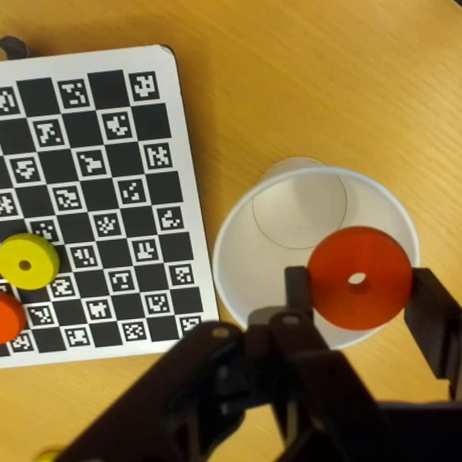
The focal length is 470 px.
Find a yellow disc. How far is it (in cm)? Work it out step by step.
Pixel: (42, 260)
Endpoints: (27, 233), (27, 290)
Size in the image = 290 - 233 = 57 px
Actual size: about 3.7 cm
Distance = focal length * actual size / size in the image = 470 * 3.7 / 57 = 30.5 cm
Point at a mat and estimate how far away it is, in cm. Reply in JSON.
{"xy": [131, 193], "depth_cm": 28.8}
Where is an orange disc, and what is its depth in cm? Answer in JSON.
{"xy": [383, 276], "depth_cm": 15.6}
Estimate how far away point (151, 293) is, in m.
0.315
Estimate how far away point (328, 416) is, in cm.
8.4
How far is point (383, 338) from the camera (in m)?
0.341
